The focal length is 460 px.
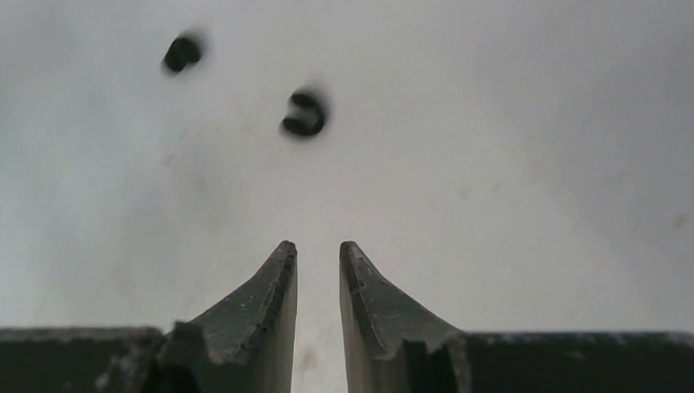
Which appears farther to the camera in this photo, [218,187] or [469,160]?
[218,187]

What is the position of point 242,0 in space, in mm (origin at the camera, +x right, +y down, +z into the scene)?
(-62, -116, 265)

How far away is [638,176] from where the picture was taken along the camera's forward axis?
198 mm

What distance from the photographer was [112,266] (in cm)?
30.9

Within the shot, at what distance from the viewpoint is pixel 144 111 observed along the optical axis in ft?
0.97

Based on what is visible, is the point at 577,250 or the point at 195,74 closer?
the point at 577,250

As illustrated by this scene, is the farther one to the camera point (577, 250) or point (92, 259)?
point (92, 259)

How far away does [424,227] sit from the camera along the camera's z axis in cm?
23.1

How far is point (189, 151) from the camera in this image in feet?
0.93

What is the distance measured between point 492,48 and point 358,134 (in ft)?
0.25

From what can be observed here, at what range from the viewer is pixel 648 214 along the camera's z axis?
197 mm

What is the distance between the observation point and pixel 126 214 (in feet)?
0.99

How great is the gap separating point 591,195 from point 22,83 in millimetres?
397

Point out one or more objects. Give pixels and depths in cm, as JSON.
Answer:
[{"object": "table", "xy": [521, 99], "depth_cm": 21.3}]

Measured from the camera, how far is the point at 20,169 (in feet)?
1.12

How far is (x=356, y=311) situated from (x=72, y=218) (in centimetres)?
31.2

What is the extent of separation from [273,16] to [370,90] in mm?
75

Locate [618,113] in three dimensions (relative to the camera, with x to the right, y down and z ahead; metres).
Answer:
(0.116, -0.036, 0.200)
